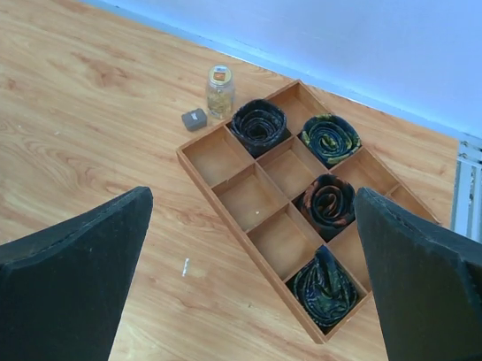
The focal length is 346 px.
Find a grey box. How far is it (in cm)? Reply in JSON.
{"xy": [194, 120], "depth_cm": 59.8}
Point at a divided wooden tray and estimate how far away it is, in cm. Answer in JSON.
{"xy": [252, 233], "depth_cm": 51.3}
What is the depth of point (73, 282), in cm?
9.1
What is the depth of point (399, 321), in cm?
10.2
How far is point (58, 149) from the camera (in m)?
0.57
